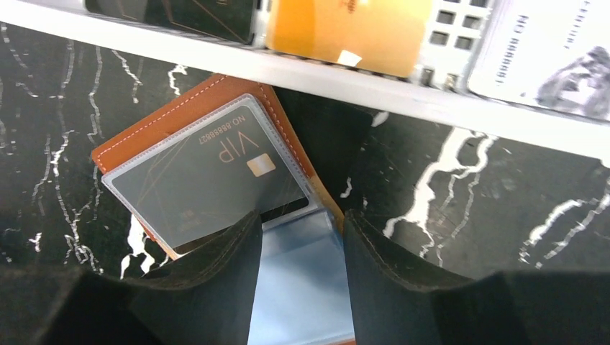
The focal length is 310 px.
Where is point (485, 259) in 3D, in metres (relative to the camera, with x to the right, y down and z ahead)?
(0.085, 0.039, 0.146)

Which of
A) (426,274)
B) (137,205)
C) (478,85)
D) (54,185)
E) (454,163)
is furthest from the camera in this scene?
(54,185)

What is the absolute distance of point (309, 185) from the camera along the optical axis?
0.145m

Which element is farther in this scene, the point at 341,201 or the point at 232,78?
the point at 341,201

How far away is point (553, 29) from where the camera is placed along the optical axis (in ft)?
0.339

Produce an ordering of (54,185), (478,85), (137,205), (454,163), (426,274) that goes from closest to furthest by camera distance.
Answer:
(426,274) → (478,85) → (454,163) → (137,205) → (54,185)

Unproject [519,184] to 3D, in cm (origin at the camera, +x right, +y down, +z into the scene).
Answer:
(9.2, 0.4, 13.3)

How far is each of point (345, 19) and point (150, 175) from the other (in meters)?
0.112

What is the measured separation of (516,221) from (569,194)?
0.023m

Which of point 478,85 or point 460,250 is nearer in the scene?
point 478,85

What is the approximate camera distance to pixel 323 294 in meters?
0.161

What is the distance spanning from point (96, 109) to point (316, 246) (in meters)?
0.139

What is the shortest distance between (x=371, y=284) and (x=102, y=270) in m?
0.196

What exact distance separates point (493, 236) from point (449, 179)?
35 millimetres

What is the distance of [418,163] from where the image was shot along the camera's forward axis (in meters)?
0.140

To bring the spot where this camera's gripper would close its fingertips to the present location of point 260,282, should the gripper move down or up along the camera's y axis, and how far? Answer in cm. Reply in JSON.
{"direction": "down", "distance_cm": 3.7}

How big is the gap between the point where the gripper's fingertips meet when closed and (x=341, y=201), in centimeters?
2.1

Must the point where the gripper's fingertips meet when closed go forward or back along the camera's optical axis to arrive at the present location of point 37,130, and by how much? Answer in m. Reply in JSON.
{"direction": "forward", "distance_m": 0.032}

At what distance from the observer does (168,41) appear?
4.22 inches

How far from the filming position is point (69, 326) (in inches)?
1.32

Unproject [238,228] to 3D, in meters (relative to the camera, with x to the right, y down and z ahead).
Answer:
(-0.025, 0.020, 0.114)

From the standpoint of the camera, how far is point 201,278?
0.229 ft

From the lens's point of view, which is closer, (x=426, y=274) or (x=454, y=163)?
(x=426, y=274)

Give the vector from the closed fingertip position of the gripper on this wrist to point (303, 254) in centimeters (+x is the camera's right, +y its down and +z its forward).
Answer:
(0.1, 2.0, 0.5)

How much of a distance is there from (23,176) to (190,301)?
20.9 centimetres

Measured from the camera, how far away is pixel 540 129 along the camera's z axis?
107 millimetres

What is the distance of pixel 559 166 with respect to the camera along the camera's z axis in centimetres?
12.8
